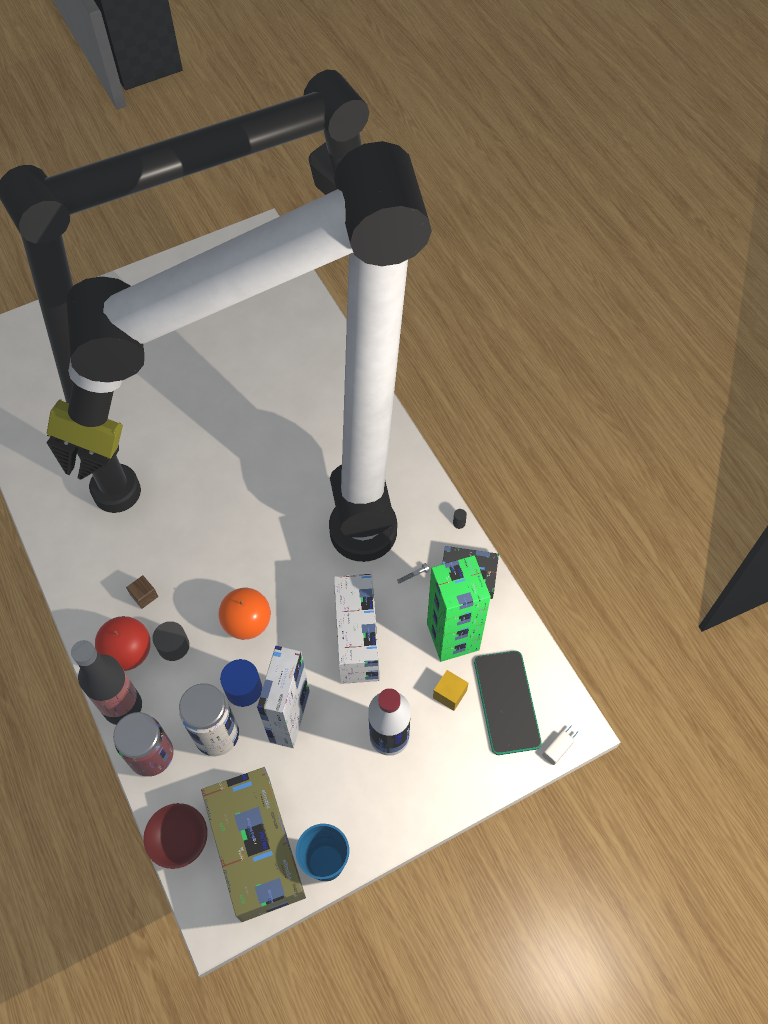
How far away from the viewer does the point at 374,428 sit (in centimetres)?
138.3

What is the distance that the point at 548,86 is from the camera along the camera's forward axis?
3.101 metres

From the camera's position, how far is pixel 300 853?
1400 millimetres

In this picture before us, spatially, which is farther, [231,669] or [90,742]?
[90,742]

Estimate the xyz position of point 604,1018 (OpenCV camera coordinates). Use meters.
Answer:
(0.405, 0.930, 1.918)

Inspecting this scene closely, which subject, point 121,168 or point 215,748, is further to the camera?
point 215,748

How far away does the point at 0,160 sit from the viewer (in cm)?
296.9

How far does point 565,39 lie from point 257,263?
250.1 centimetres

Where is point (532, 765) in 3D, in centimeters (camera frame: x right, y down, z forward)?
(21.7, 37.0, 152.5)

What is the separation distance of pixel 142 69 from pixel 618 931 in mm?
2629

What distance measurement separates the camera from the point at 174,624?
159.0 cm

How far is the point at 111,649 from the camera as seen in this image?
1539 mm

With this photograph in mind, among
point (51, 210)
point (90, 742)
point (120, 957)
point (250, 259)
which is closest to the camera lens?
point (250, 259)

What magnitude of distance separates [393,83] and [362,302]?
2207 mm

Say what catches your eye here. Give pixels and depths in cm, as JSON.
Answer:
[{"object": "charger", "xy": [558, 747], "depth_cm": 151.2}, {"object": "cylinder", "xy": [171, 641], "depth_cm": 157.7}]

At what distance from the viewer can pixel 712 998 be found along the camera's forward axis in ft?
6.342

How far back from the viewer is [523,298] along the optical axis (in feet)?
8.924

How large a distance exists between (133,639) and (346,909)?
0.798 m
